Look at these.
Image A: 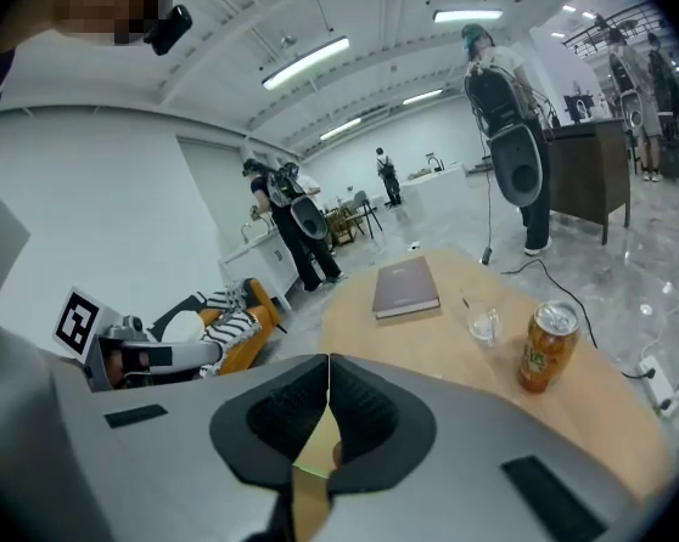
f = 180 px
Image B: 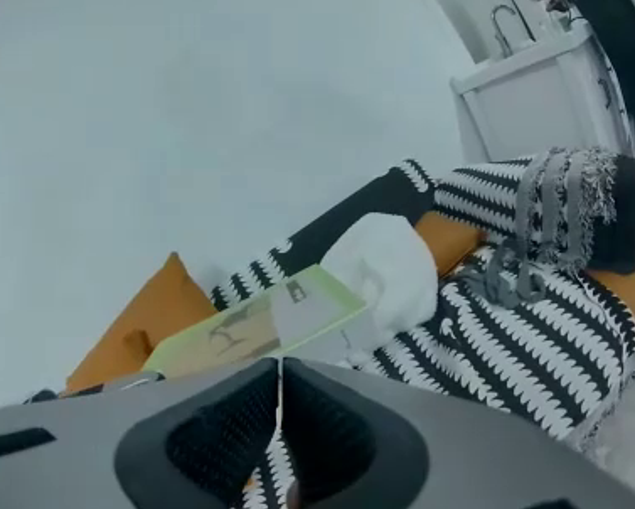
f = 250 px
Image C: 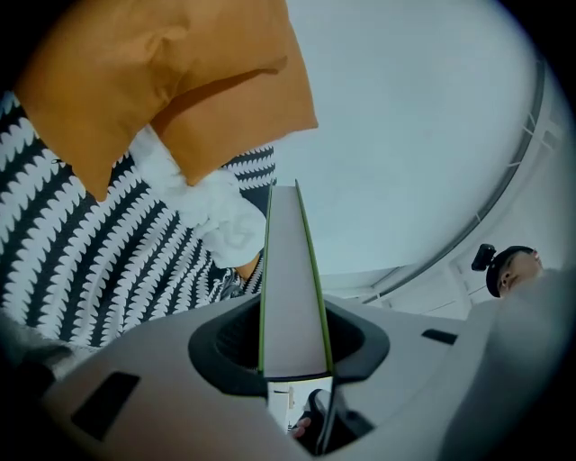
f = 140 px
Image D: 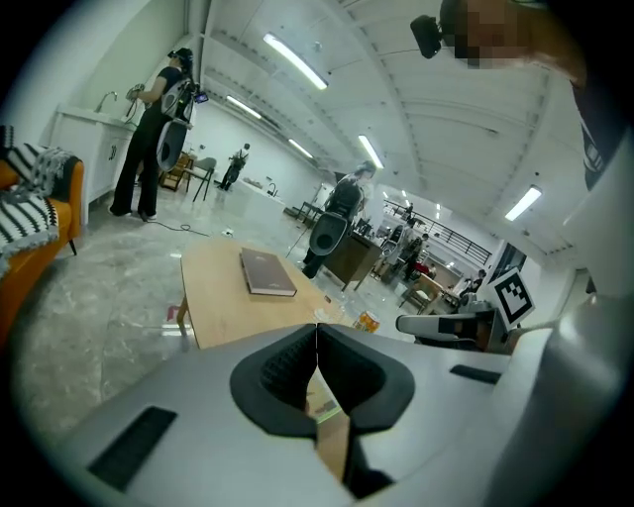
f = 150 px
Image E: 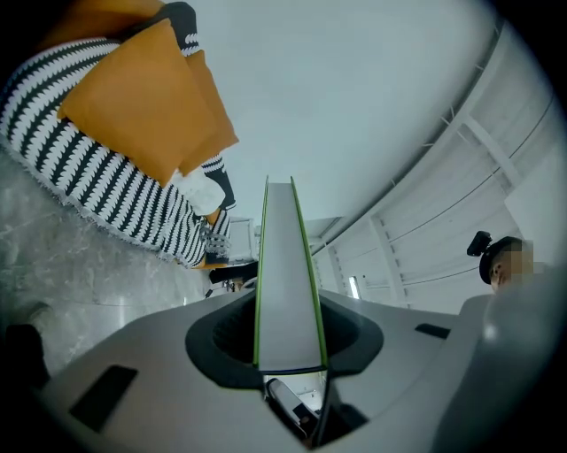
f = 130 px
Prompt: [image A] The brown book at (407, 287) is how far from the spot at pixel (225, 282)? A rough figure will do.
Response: Around 1.9 metres.

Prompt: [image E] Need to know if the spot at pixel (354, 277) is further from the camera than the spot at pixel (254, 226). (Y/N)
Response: Y

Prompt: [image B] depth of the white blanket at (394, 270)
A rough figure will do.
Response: Maybe 0.6 metres.

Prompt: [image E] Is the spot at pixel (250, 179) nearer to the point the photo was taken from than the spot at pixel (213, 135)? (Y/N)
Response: N

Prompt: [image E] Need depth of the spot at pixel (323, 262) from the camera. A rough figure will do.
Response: Roughly 4.0 metres from the viewpoint.

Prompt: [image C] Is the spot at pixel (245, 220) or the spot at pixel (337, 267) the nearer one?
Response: That would be the spot at pixel (245, 220).

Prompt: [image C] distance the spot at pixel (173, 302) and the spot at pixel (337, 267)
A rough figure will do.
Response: Approximately 1.3 metres.

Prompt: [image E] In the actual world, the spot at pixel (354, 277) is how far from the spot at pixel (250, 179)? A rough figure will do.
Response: The distance is about 3.0 metres.

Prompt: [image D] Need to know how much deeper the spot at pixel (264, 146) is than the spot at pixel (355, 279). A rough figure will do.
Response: Looks like 2.3 metres.

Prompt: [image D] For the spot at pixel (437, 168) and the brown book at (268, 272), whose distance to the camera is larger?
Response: Probably the spot at pixel (437, 168).

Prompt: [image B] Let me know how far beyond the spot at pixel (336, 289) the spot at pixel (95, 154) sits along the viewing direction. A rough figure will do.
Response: It's 0.3 metres deeper.

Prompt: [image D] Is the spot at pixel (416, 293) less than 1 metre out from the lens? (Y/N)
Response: N

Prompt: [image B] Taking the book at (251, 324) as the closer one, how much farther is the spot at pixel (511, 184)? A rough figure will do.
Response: Roughly 0.3 metres farther from the camera.

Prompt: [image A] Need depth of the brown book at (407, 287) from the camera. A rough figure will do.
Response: It's about 0.5 metres away.

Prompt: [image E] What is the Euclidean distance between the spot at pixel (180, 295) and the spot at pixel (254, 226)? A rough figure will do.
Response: It comes to 1.4 metres.

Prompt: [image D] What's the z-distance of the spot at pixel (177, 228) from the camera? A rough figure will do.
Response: About 1.3 metres from the camera.

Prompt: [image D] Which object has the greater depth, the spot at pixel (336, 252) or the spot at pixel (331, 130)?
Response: The spot at pixel (331, 130) is the farther one.

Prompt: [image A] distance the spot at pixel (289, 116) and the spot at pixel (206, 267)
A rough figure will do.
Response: About 3.6 metres apart.

